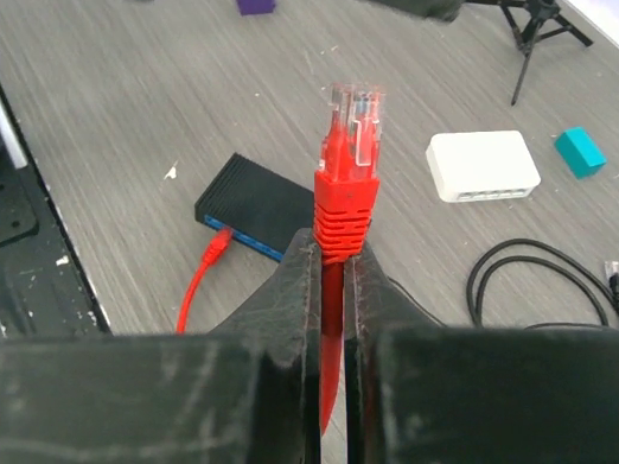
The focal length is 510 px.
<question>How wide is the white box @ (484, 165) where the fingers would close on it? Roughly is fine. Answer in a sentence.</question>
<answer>Width-wise, the white box @ (484, 165) comes in at 73 millimeters.</answer>
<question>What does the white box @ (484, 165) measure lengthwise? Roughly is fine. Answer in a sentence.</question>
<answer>In the real world, the longest dimension of the white box @ (484, 165) is about 110 millimeters.</answer>
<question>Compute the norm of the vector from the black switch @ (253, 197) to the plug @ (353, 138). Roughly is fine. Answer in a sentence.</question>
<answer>The black switch @ (253, 197) and the plug @ (353, 138) are 344 millimeters apart.</answer>
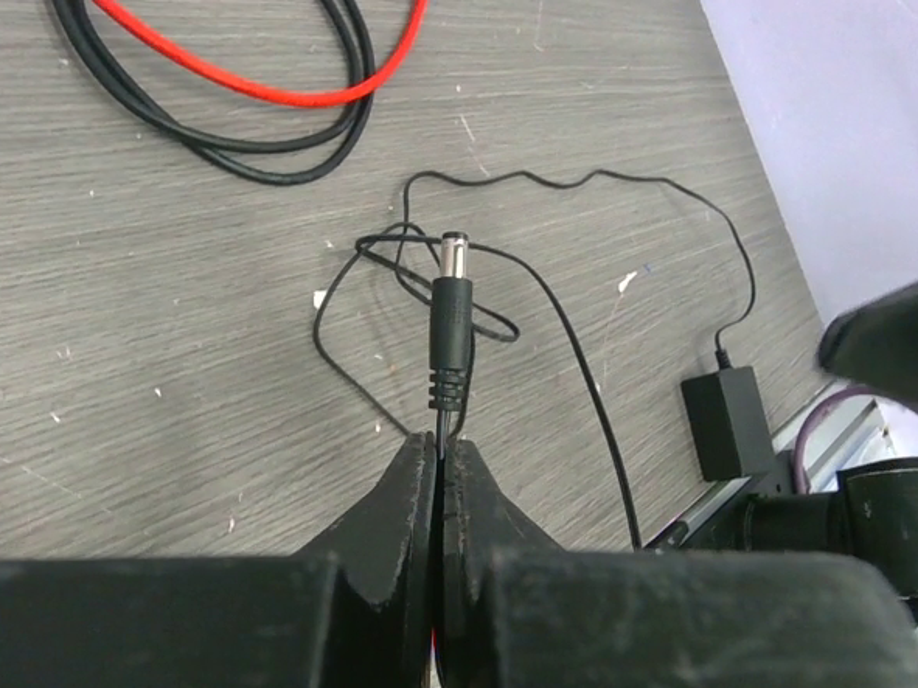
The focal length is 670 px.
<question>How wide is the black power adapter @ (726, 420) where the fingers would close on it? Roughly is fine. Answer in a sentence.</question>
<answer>Width-wise, the black power adapter @ (726, 420) comes in at 51 millimeters.</answer>
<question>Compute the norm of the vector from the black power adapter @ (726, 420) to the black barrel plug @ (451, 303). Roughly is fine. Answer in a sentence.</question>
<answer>The black power adapter @ (726, 420) and the black barrel plug @ (451, 303) are 355 millimeters apart.</answer>
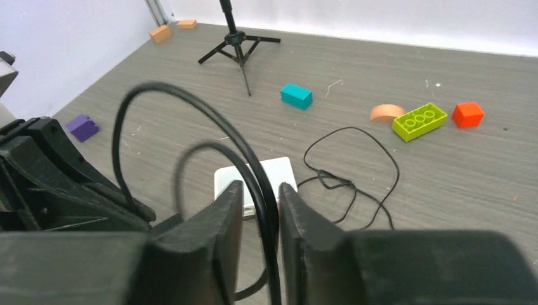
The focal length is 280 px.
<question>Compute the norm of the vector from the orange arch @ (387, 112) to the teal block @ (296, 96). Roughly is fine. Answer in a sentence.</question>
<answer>The orange arch @ (387, 112) and the teal block @ (296, 96) are 142 millimeters apart.</answer>
